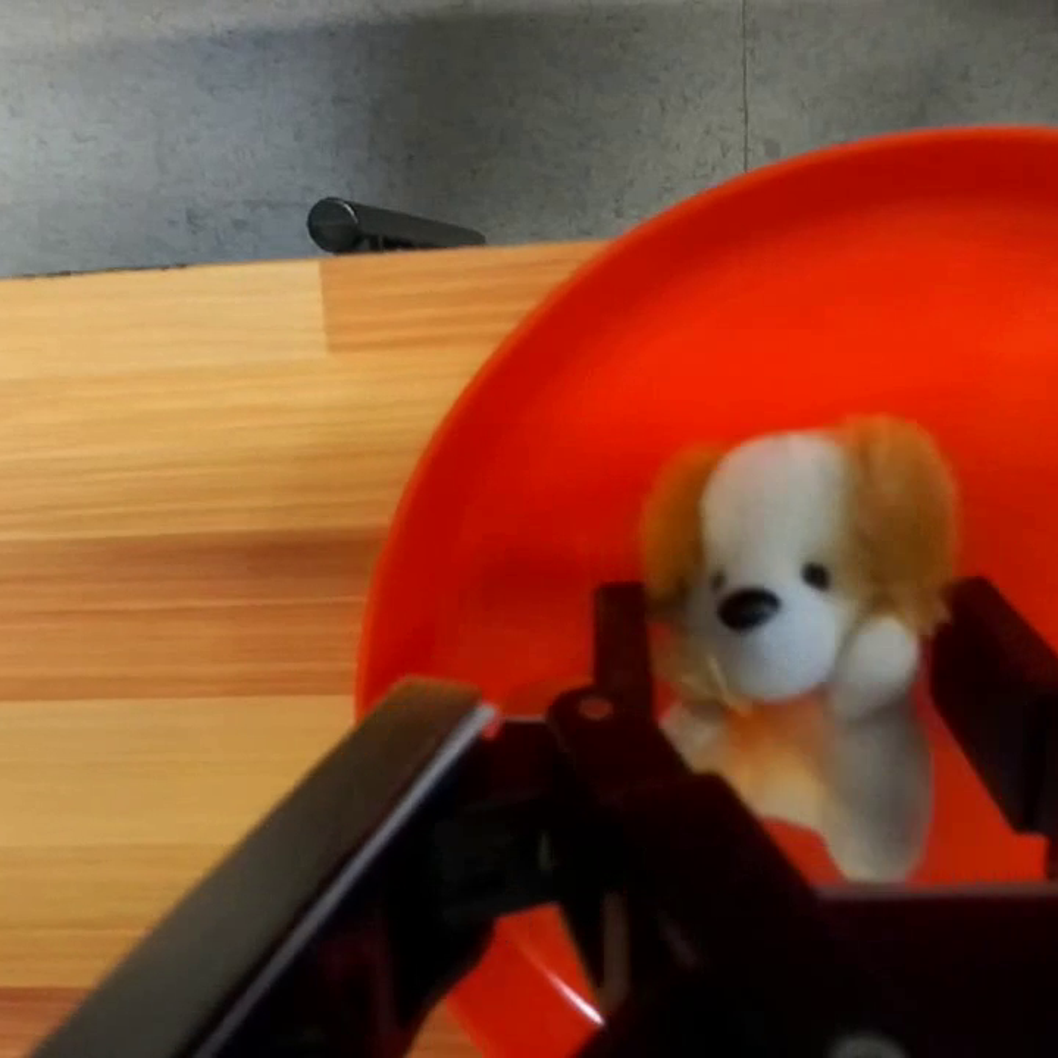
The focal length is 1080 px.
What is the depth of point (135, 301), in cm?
17.5
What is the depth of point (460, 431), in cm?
16.4
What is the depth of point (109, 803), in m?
0.195
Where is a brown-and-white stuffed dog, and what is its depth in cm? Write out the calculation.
Location: (795, 523)
Opposite edges: (798, 432), (798, 825)
Apparent size = 825 - 432 = 393 px
Real size ~ 6.0 cm
Distance from the camera = focal length * real size / apparent size = 1080 * 6.0 / 393 = 16.5 cm
